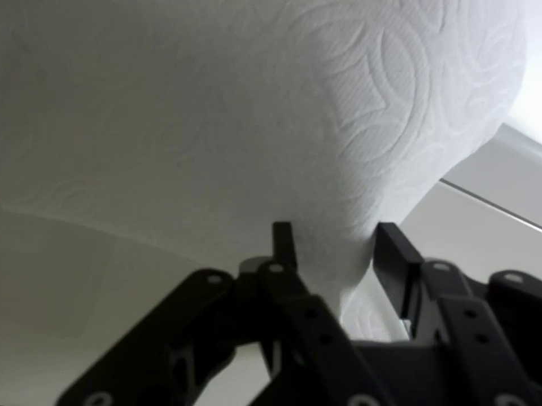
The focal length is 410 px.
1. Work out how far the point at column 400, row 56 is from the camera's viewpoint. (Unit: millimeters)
146 mm
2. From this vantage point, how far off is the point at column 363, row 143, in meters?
0.155 m
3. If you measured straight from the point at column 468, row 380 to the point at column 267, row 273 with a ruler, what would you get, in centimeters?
6.1 cm
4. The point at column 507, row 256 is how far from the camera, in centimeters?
27.0 cm
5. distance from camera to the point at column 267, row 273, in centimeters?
12.3 cm
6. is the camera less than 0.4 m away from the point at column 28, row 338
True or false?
true
